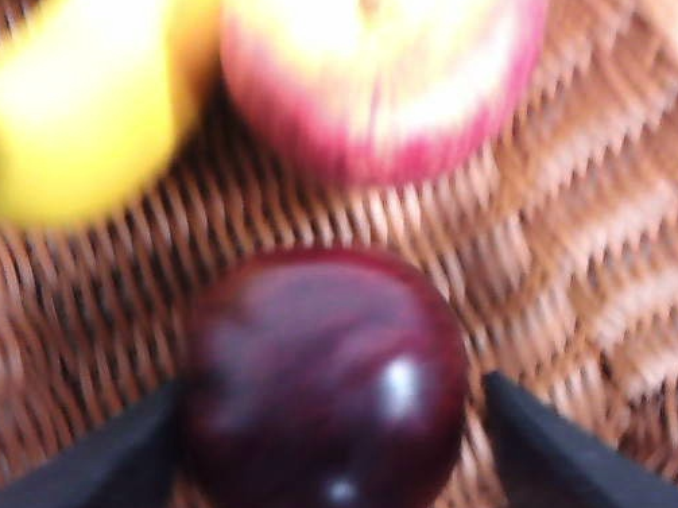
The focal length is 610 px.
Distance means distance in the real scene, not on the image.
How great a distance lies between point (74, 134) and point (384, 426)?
0.079 meters

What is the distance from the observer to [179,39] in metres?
0.132

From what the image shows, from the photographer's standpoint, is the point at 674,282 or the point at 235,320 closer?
the point at 235,320

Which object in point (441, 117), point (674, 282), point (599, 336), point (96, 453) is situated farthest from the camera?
point (599, 336)

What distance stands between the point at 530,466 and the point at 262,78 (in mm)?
86

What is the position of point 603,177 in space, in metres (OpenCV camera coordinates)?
(0.064, -0.019, 0.149)

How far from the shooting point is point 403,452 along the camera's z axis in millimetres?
105

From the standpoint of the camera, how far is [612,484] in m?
0.080

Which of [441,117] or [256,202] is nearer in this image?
[441,117]

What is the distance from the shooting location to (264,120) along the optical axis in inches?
5.10

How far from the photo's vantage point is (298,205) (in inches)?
6.92

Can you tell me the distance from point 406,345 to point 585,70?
0.084m

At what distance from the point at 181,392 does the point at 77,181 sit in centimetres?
4.7

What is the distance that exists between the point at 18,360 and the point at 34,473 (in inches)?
2.88

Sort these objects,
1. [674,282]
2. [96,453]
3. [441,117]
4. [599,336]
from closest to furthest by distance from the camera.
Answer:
[96,453]
[441,117]
[674,282]
[599,336]

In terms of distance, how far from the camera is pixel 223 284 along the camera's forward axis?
0.118 m

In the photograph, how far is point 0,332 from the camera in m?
0.149

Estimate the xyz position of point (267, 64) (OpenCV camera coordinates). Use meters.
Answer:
(-0.014, -0.037, 0.120)

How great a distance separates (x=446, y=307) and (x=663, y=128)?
63 mm

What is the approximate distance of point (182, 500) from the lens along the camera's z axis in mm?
157

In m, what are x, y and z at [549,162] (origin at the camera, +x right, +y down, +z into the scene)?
(0.055, -0.024, 0.161)

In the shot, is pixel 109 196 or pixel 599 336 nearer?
pixel 109 196

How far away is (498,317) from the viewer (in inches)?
6.69
